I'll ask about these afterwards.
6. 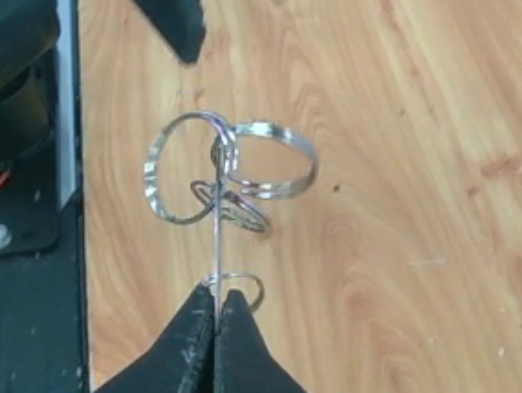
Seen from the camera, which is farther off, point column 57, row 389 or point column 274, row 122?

Point column 274, row 122.

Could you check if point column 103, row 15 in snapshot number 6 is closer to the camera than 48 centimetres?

No.

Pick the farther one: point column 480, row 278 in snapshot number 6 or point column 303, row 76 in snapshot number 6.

Point column 303, row 76 in snapshot number 6.

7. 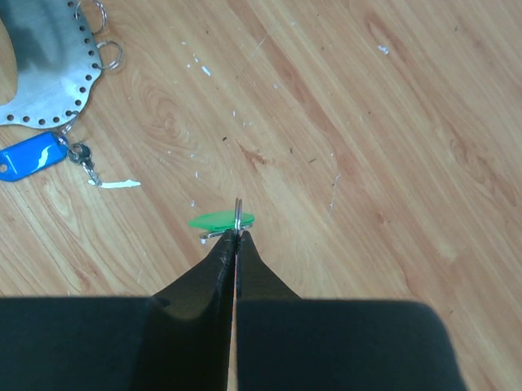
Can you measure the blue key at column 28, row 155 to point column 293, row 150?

18.3 centimetres.

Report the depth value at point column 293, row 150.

27.1 centimetres.

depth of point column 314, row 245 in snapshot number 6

50.4 centimetres.

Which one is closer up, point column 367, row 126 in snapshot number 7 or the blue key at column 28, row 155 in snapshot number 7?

The blue key at column 28, row 155 in snapshot number 7.

